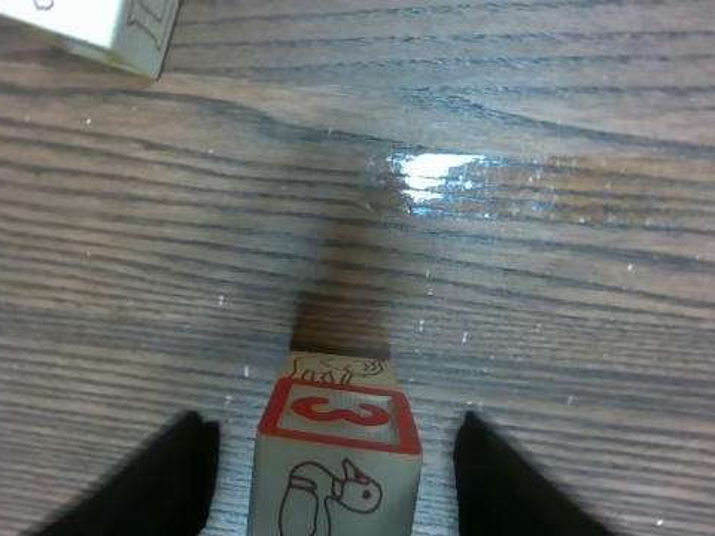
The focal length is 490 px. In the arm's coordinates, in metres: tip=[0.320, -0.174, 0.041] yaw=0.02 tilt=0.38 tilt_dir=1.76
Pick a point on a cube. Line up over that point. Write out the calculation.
Cube: pixel (338, 453)
Spot straight below the gripper: (314, 440)
Gap right in the image ≈ 0.005 m
Gap up in the image ≈ 0.002 m
Image right, in the arm's axes = (cos(yaw), sin(yaw)) = (cos(0.02), sin(0.02)) = (1.000, 0.020)
Image up, in the arm's axes = (-sin(yaw), cos(yaw)) = (-0.020, 1.000)
Move = gap right × image right + gap up × image up = 0.005 × (1.000, 0.020) + 0.002 × (-0.020, 1.000) = (0.005, 0.002) m
Target = tip + move = (0.320, -0.174) + (0.005, 0.002) = (0.325, -0.172) m
Distance to move = √(0.005² + 0.002²) = 0.005 m
Lined up to begin with (within 0.02 m)? 0.005 < 0.02, so yes
